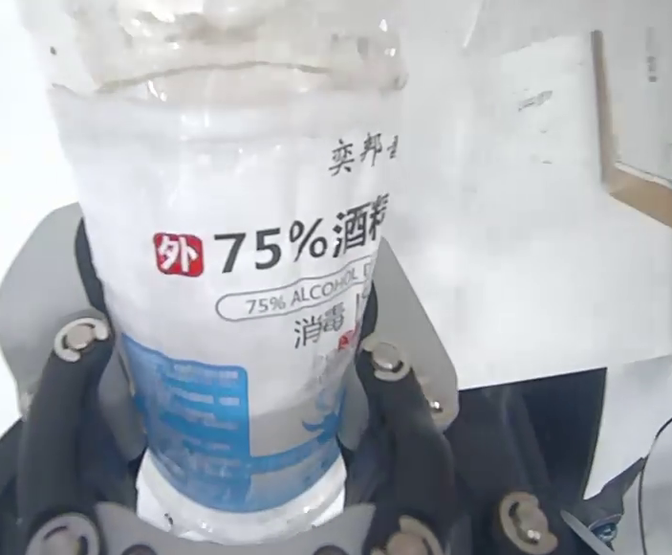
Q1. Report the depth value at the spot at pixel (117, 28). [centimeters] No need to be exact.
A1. 5cm

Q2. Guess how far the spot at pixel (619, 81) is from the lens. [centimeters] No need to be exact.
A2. 18cm

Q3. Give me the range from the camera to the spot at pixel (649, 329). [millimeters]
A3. 268mm

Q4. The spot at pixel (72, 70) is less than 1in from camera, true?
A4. No

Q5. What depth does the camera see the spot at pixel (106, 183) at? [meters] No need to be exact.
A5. 0.06m

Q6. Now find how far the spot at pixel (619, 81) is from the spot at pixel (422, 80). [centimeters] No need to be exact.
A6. 7cm

